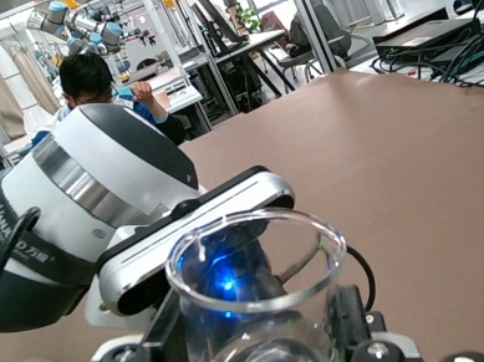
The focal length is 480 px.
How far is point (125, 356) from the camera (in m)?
0.113
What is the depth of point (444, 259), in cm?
45.6
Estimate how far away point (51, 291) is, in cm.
30.5
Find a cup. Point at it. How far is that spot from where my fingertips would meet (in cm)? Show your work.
Where the fingertips would meet: pixel (266, 306), depth ≈ 16.4 cm
Cup: pixel (251, 275), depth ≈ 16.7 cm
Ahead = object depth − fingertip depth = 16.7 − 16.4 = 0.3 cm
Right of the fingertips ≈ -0.5 cm
Down from the fingertips ≈ -1.0 cm
Total distance = √(ahead² + right² + down²) = √(0.3² + (-0.5)² + (-1.0)²) = 1.2 cm
